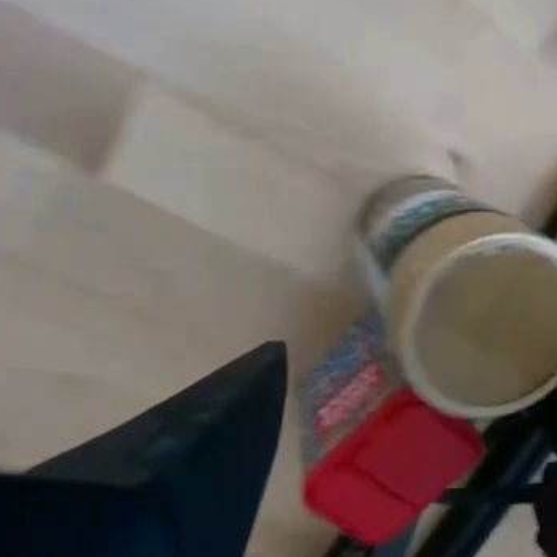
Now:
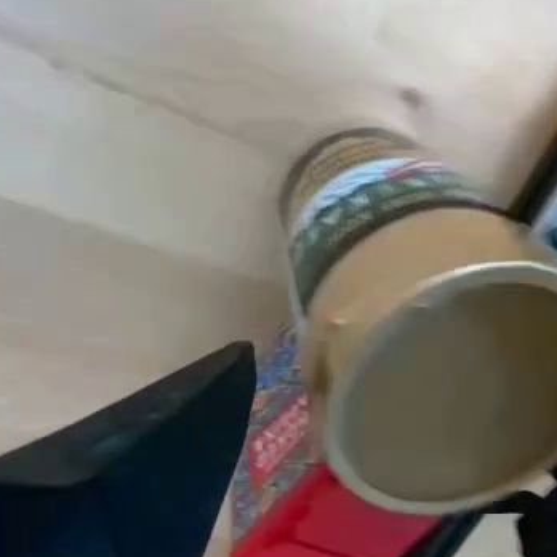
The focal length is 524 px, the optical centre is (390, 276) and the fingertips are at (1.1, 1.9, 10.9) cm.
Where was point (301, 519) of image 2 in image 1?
[363, 448]
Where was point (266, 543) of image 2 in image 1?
[333, 468]
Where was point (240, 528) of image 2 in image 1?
[311, 463]
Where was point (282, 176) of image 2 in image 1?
[360, 208]
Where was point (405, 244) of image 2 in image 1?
[459, 227]
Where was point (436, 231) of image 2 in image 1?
[478, 221]
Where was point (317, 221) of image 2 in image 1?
[395, 224]
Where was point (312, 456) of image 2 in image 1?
[373, 406]
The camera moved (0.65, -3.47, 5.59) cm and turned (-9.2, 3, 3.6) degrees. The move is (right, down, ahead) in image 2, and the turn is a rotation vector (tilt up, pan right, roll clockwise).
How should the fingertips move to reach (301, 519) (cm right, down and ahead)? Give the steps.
In image 1: (363, 448)
Lens distortion: small
Without the rotation = (363, 448) rotated by (9.2, -3, -3.6) degrees = (345, 361)
Shift in y = 361 - 519 = -158 px
Pixels from centre = 361 - 276 = 85 px
Depth = (focal length × move down - pixels from centre × move ahead) / shift = (524 × (-3.47) - 85 × 5.59) / (-158) = (-1818.28 - 475.15) / (-158) = -2293.43 / (-158) = 14.5 cm
Right of the camera = (x - centre x) × depth / focal length = (301 - 390) × 14.5 / 524 = -2.5 cm
Down from the camera = (y - centre y) × depth / focal length = (519 - 276) × 14.5 / 524 = 6.7 cm
From the fingertips = (right, down, depth) - fingertips = (-2.5, 6.7, 14.5) - (1.1, 1.9, 10.9) = (-3.6, 4.8, 3.6) cm
Is that point where the fingertips would close? no
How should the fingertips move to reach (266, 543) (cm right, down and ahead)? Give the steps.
In image 1: (333, 468)
Lens distortion: small
Without the rotation = (333, 468) rotated by (9.2, -3, -3.6) degrees = (317, 382)
Shift in y = 382 - 543 = -161 px
Pixels from centre = 382 - 276 = 106 px
Depth = (focal length × move down - pixels from centre × move ahead) / shift = (524 × (-3.47) - 106 × 5.59) / (-161) = (-1818.28 - 592.54) / (-161) = -2410.82 / (-161) = 15.0 cm
Right of the camera = (x - centre x) × depth / focal length = (266 - 390) × 15.0 / 524 = -3.5 cm
Down from the camera = (y - centre y) × depth / focal length = (543 - 276) × 15.0 / 524 = 7.6 cm
From the fingertips = (right, down, depth) - fingertips = (-3.5, 7.6, 15.0) - (1.1, 1.9, 10.9) = (-4.6, 5.7, 4.1) cm
Is that point where the fingertips would close? no
